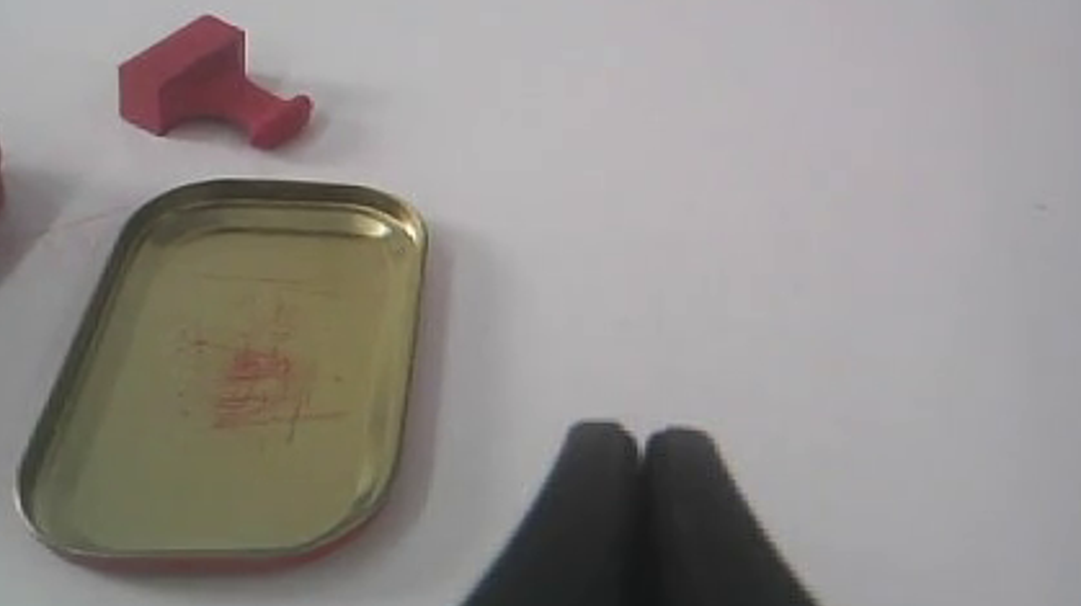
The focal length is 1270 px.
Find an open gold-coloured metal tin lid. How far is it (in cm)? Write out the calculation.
Pixel: (230, 367)
Edges: (66, 359), (408, 393)
Size in the image = √((408 - 66)² + (393 - 359)²) = 344 px
Actual size ≈ 9.2 cm
Depth = focal length · actual size / size in the image = 1270 · 9.2 / 344 = 34.0 cm
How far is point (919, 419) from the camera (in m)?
0.349
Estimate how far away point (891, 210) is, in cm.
42.2
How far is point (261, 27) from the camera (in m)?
0.486
